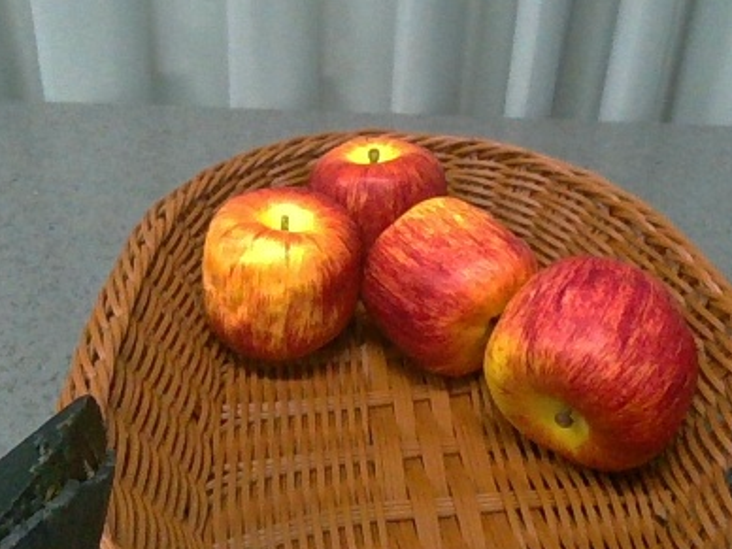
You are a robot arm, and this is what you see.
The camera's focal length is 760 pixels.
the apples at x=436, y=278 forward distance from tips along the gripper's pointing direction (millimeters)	167
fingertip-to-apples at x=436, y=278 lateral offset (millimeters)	29 to the right
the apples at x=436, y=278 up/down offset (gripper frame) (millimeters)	85 down
